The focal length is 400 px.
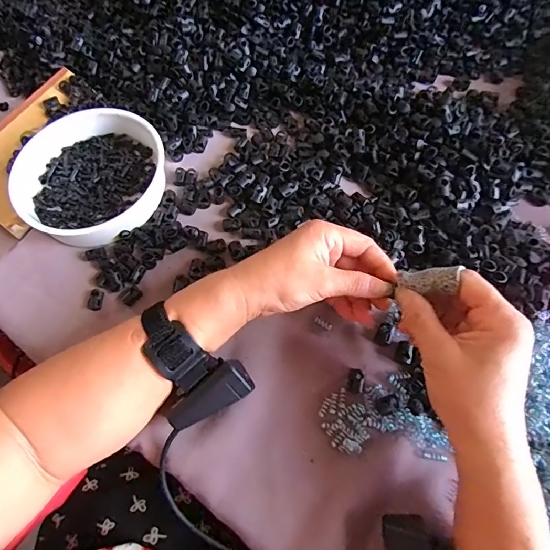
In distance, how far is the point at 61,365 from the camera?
29.5 cm

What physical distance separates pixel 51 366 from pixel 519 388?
32.8cm

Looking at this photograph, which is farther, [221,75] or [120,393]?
[221,75]

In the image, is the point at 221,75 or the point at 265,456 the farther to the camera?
the point at 221,75

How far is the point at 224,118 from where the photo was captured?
472 millimetres

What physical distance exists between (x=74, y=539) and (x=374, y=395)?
318mm

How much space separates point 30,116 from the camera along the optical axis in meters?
0.466

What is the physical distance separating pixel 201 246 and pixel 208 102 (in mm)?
190

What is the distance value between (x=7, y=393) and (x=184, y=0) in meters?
0.506

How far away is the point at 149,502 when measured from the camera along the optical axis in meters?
0.398

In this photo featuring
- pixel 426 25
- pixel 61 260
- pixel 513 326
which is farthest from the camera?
pixel 426 25

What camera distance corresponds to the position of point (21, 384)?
0.957 ft

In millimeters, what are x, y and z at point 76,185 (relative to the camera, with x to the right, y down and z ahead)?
(-225, -101, 423)

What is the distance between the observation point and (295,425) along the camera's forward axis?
35.7 centimetres

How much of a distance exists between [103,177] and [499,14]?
534mm

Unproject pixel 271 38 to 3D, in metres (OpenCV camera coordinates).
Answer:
(-0.006, -0.306, 0.498)

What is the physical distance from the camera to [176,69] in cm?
46.7

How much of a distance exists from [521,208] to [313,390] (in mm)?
289

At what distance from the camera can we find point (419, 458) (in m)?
0.358

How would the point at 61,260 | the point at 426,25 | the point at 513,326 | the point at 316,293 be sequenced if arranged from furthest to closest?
1. the point at 426,25
2. the point at 61,260
3. the point at 316,293
4. the point at 513,326

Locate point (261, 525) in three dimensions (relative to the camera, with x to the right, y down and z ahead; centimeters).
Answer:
(-1.4, 19.3, 33.0)

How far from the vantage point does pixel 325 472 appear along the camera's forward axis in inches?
13.59

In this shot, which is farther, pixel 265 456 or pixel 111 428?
pixel 265 456
